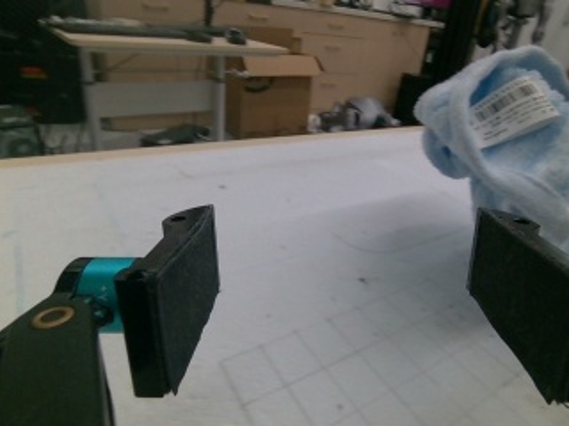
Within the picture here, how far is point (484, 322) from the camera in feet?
0.67

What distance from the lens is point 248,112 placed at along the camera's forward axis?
2.33 meters

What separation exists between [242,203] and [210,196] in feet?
0.09

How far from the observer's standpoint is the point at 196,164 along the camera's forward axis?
0.37 meters

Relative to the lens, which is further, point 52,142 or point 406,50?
point 406,50

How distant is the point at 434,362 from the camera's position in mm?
178

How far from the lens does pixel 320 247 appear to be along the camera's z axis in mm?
260

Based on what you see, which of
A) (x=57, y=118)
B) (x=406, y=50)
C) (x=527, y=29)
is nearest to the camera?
(x=57, y=118)

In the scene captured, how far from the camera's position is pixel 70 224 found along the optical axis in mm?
261

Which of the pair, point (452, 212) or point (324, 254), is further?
point (452, 212)

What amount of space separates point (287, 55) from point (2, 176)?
216.9 centimetres

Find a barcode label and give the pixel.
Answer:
(518, 107)

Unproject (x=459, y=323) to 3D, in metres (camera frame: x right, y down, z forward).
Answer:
(0.094, 0.060, 0.202)

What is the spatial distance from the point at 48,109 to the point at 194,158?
2.26 meters

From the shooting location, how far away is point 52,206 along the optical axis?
11.00 inches

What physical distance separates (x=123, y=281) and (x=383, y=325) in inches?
6.35

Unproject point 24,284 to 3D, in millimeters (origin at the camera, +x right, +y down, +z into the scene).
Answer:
(-134, 37, 205)

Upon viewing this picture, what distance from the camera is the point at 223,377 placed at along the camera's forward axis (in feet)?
0.54
